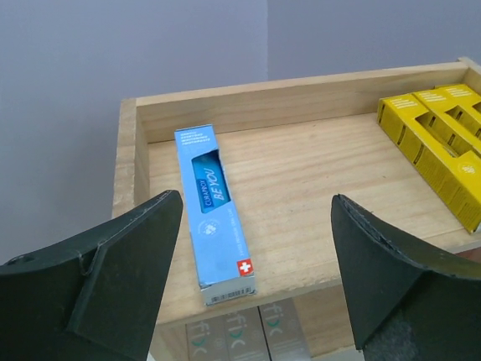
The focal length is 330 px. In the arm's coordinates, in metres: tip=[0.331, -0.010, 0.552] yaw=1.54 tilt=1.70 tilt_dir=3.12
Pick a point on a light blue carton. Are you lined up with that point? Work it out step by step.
Light blue carton: at (226, 276)
Where the gripper would land if it went straight down: (253, 308)
Offset right in the picture ≈ -0.017 m
Offset up in the picture ≈ 0.003 m
Picture right, in the arm's axes = (cos(yaw), sin(yaw)) = (cos(1.54), sin(1.54)) = (0.031, 1.000)
Picture up, in the arm's axes = (-sin(yaw), cos(yaw)) = (-1.000, 0.031)
Move = offset right · picture right + offset up · picture up = -0.017 · (0.031, 1.000) + 0.003 · (-1.000, 0.031) = (-0.004, -0.017) m
Target = tip + move = (0.331, -0.010) + (-0.004, -0.017) = (0.327, -0.027) m
Length of the move = √((-0.004)² + (-0.017)²) = 0.017 m
Lined up (within 0.02 m)? 0.017 < 0.02, so yes
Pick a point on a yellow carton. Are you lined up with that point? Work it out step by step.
Yellow carton: at (473, 192)
Where the gripper would land if it went straight down: (253, 308)
Offset right in the picture ≈ 0.175 m
Offset up in the picture ≈ 0.081 m
Picture right, in the arm's axes = (cos(yaw), sin(yaw)) = (cos(1.54), sin(1.54)) = (0.031, 1.000)
Picture up, in the arm's axes = (-sin(yaw), cos(yaw)) = (-1.000, 0.031)
Move = offset right · picture right + offset up · picture up = 0.175 · (0.031, 1.000) + 0.081 · (-1.000, 0.031) = (-0.076, 0.178) m
Target = tip + move = (0.331, -0.010) + (-0.076, 0.178) = (0.255, 0.168) m
Length of the move = √((-0.076)² + 0.178²) = 0.194 m
Lined up (within 0.02 m)? 0.194 ≥ 0.02, so no
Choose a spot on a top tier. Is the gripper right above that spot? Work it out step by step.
Top tier: at (302, 142)
Where the gripper would land if it went straight down: (253, 308)
Offset right in the picture ≈ 0.046 m
Offset up in the picture ≈ 0.176 m
Picture right, in the arm's axes = (cos(yaw), sin(yaw)) = (cos(1.54), sin(1.54)) = (0.031, 1.000)
Picture up, in the arm's axes = (-sin(yaw), cos(yaw)) = (-1.000, 0.031)
Move = offset right · picture right + offset up · picture up = 0.046 · (0.031, 1.000) + 0.176 · (-1.000, 0.031) = (-0.175, 0.051) m
Target = tip + move = (0.331, -0.010) + (-0.175, 0.051) = (0.156, 0.041) m
Length of the move = √((-0.175)² + 0.051²) = 0.182 m
Lined up (within 0.02 m)? 0.182 ≥ 0.02, so no
